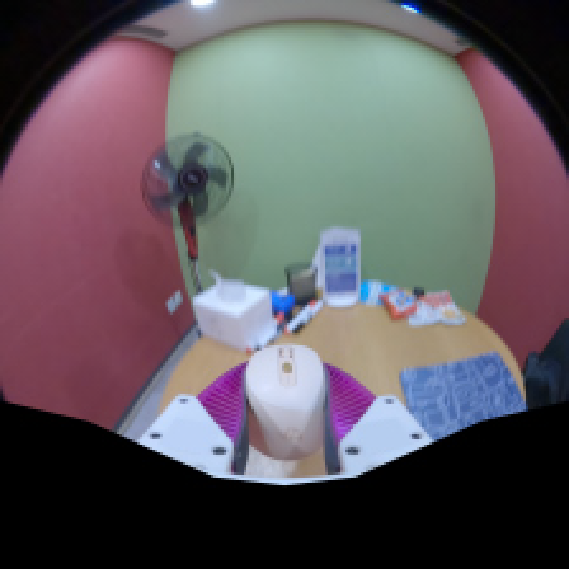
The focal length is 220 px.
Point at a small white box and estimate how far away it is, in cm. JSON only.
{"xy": [240, 323], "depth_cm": 42.6}
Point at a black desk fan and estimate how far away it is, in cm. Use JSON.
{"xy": [191, 174], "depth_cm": 78.4}
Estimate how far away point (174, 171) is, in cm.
77.8
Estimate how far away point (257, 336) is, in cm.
48.0
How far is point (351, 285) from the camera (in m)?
0.583
